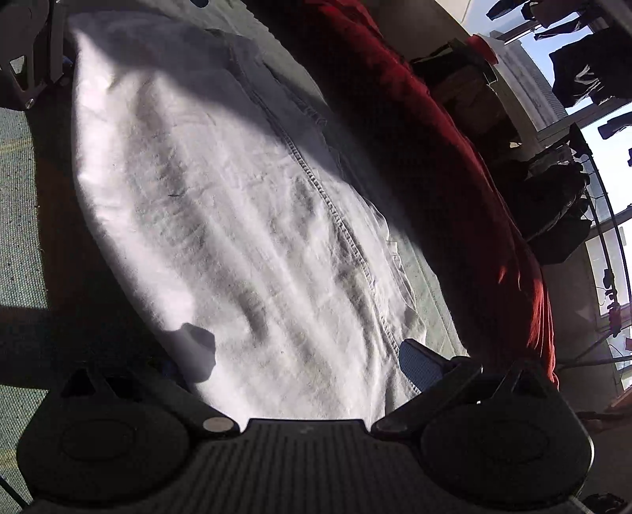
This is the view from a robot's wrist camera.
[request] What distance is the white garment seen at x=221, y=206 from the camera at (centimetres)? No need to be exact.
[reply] 17
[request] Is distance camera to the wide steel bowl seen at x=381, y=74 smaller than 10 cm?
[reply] not found
